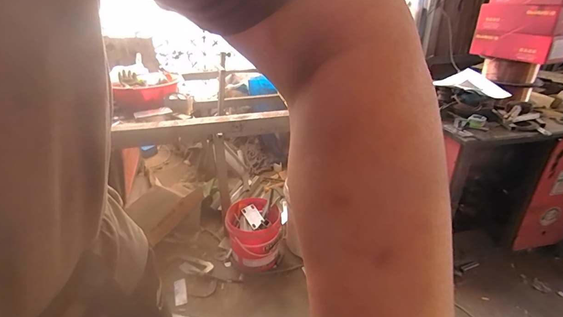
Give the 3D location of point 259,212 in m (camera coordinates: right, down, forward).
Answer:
(-0.113, 0.280, 1.674)

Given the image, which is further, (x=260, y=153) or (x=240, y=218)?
(x=260, y=153)

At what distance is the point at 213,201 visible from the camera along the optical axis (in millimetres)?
2098

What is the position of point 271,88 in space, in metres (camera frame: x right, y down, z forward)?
(-0.073, -0.493, 2.263)

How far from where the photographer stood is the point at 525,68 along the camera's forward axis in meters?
1.66

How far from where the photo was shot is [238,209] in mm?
1669

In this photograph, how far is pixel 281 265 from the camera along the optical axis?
5.537 ft

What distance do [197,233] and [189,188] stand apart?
1.150 ft

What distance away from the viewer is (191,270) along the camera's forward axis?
161.5 centimetres

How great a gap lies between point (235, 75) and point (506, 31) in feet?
6.24

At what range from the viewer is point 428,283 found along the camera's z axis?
13.3 centimetres

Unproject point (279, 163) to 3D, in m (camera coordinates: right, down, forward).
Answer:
(-0.013, 0.041, 2.531)

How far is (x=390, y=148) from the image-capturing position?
138mm

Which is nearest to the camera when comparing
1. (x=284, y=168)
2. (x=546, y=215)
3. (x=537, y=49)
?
(x=537, y=49)

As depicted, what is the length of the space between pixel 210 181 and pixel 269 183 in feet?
1.53

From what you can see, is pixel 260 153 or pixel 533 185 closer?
pixel 533 185

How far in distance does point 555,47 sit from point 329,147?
1947 millimetres

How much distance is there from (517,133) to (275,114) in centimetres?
106.4

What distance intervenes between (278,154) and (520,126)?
5.030 ft

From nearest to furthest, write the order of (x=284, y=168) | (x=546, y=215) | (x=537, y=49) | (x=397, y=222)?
(x=397, y=222), (x=537, y=49), (x=546, y=215), (x=284, y=168)

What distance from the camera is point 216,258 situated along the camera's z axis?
66.31 inches

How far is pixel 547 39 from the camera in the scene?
1407mm

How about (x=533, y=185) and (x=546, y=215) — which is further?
(x=546, y=215)
